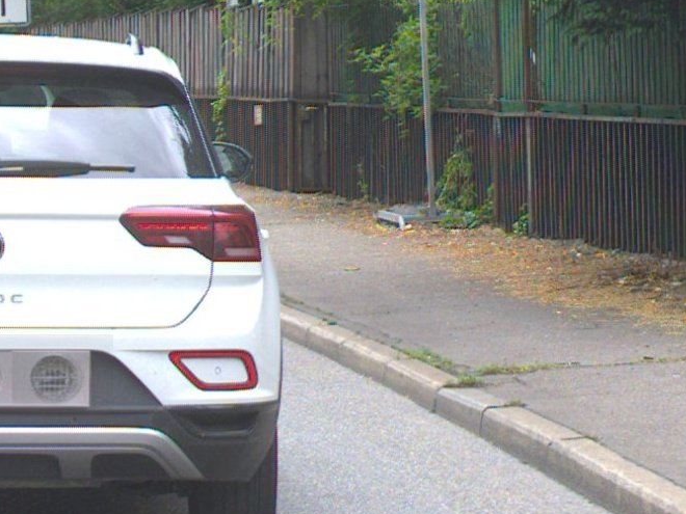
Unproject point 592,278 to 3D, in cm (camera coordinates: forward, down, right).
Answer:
(2144, 13, 150)

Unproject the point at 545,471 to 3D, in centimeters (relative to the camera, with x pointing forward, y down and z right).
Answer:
(1314, 79, 74)

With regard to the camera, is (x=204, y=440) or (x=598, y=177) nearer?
(x=204, y=440)

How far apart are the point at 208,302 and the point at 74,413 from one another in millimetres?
466

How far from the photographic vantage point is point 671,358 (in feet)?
52.7

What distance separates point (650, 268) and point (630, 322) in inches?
144

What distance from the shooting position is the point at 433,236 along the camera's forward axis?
26.7 m

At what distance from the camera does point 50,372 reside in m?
9.45

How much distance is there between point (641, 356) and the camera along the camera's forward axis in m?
16.2

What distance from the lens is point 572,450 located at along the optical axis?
13095 mm

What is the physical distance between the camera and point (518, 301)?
19943mm

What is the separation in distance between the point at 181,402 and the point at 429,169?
2130 cm

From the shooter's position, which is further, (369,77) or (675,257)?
(369,77)

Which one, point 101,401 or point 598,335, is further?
point 598,335

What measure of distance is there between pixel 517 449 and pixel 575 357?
8.30 ft

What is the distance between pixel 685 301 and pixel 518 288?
1995mm

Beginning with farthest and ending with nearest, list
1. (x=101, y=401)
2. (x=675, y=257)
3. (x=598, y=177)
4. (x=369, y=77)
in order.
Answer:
(x=369, y=77)
(x=598, y=177)
(x=675, y=257)
(x=101, y=401)

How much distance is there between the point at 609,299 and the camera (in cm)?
1984

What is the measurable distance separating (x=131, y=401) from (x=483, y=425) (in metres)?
5.17

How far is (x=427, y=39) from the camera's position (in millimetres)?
29027

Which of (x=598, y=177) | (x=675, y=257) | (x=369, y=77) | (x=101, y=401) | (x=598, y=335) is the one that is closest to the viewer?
(x=101, y=401)

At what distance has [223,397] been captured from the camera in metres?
9.53

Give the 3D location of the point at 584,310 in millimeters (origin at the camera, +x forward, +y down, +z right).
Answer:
(19217, 288, 1300)
